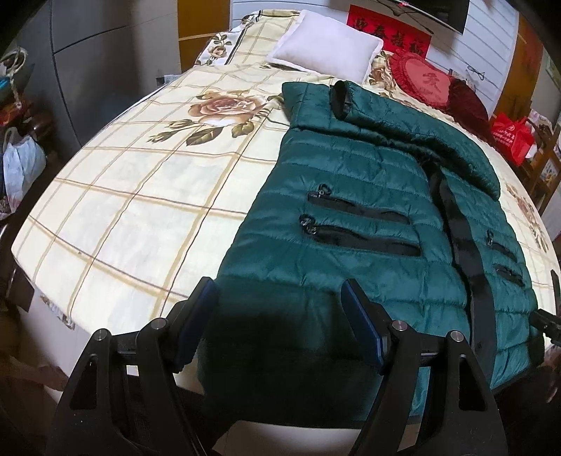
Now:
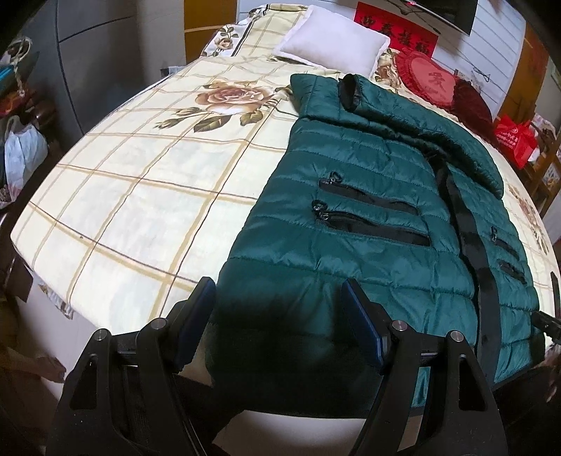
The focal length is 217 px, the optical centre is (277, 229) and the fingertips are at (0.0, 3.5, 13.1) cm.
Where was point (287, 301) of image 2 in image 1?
[274, 317]
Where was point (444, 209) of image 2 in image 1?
[436, 217]
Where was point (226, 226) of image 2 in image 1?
[217, 242]
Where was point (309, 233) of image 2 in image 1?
[296, 248]
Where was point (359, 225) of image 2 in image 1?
[347, 239]
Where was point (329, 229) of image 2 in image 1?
[317, 244]
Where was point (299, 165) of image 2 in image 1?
[288, 178]
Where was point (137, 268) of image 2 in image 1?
[134, 284]
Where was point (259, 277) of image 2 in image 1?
[247, 294]
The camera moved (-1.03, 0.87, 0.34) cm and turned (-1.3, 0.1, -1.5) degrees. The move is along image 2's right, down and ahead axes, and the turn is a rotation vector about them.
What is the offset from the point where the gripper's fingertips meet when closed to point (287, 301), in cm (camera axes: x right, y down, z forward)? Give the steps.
Match in image 1: (274, 317)
Lens distortion: small
Corrected for the turn = (274, 317) rotated by (1.3, -0.1, 1.5) degrees = (271, 311)
Disparity in x = 271 - 287 = -16 px
Pixels from centre = 271 - 277 = -6 px
Depth = (focal length * move right - pixels from centre * move ahead) / disparity = (217 * (-1.03) - (-6) * 0.34) / (-16) = (-223.51 - (-2.04)) / (-16) = -221.47 / (-16) = 13.8 cm
Right of the camera: about 0.7 cm
Down from the camera: about 4.8 cm
Offset = (right, down, depth) - fingertips = (0.7, 4.8, 13.8) - (0.0, 3.5, 13.1) = (0.7, 1.3, 0.7) cm
Is that point where the fingertips would close? maybe
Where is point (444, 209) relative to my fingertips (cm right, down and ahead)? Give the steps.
Match in image 1: (436, 217)
Lens distortion: too large to triangulate
Depth by eye: about 19.3 cm
Right of the camera: about 19.1 cm
Down from the camera: about -2.3 cm
Offset = (right, down, depth) - fingertips = (19.1, -2.3, 19.3) - (0.0, 3.5, 13.1) = (19.1, -5.8, 6.2) cm
Is that point where the fingertips would close? no
